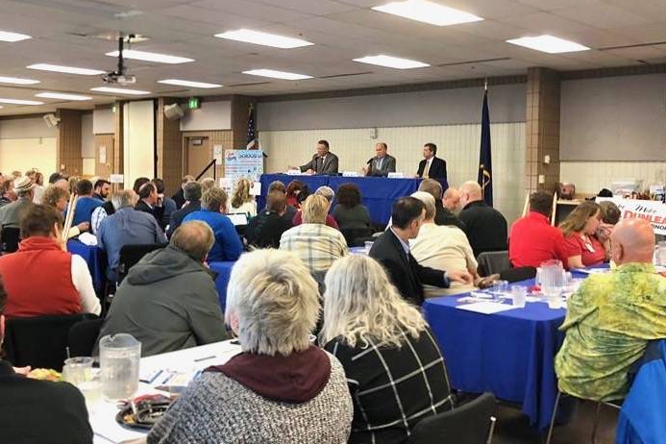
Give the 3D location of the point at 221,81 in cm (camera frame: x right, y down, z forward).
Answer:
(-198, -249, 1311)

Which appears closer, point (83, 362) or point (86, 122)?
point (83, 362)

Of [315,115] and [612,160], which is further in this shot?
[315,115]

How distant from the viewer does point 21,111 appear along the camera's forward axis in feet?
66.1

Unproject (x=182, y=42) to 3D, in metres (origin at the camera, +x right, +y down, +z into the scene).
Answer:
(-1.88, -2.23, 9.22)

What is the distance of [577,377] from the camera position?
3.52 m

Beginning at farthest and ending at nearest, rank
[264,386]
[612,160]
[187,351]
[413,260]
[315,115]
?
[315,115], [612,160], [413,260], [187,351], [264,386]

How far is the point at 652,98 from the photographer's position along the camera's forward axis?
10706 mm

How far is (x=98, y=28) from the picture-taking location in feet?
27.2

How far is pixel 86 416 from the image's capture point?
1.58m

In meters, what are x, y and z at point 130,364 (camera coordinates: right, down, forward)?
(-0.66, 0.47, 2.40)

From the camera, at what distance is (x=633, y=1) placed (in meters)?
6.78

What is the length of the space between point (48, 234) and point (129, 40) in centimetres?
615

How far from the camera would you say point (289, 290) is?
197cm

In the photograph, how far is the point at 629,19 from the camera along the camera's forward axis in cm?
756

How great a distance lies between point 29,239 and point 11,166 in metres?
20.6

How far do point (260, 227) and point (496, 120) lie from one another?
6.92 meters

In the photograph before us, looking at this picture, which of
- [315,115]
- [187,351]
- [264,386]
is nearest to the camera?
[264,386]

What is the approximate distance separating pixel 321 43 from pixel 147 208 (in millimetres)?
3309

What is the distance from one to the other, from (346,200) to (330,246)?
252 centimetres

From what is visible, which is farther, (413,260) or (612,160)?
(612,160)

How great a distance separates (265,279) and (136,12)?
6181 millimetres

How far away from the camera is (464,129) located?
1260cm
